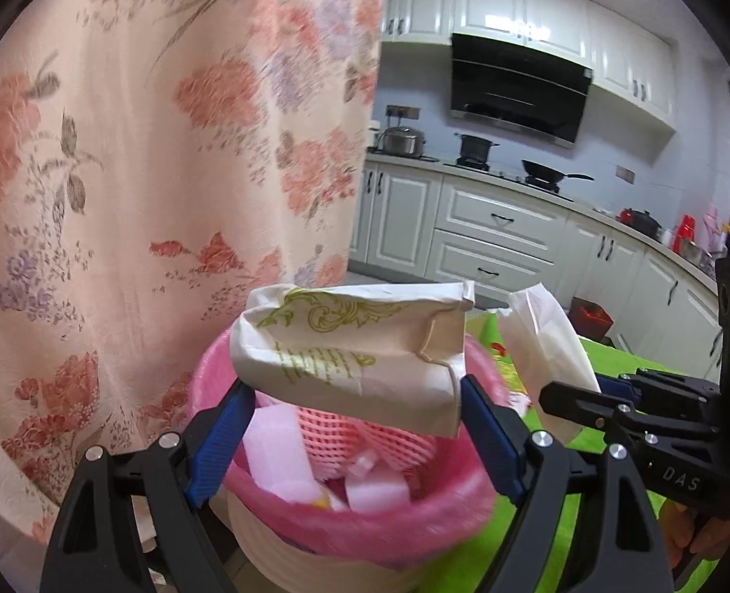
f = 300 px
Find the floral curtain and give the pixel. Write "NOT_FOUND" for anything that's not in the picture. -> (142, 179)
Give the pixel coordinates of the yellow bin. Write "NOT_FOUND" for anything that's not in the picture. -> NOT_FOUND
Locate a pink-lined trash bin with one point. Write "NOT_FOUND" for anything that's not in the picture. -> (358, 519)
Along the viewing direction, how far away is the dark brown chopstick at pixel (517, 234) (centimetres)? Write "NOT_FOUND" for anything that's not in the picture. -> NOT_FOUND
